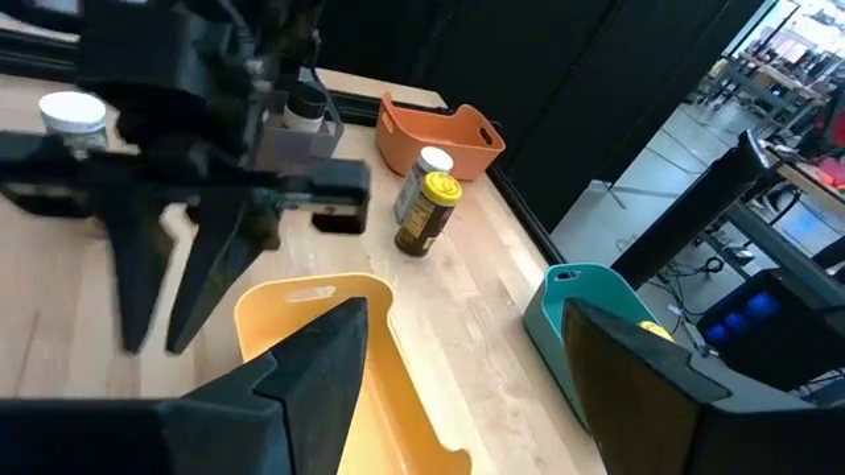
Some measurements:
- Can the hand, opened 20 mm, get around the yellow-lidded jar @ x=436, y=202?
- nope
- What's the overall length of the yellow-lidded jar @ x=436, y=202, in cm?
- 11.3 cm
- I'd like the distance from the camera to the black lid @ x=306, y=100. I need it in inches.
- 20.1 in
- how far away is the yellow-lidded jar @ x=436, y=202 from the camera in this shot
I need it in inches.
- 19.7 in
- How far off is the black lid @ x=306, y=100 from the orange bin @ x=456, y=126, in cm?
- 34.9 cm
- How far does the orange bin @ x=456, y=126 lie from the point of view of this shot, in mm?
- 793 mm
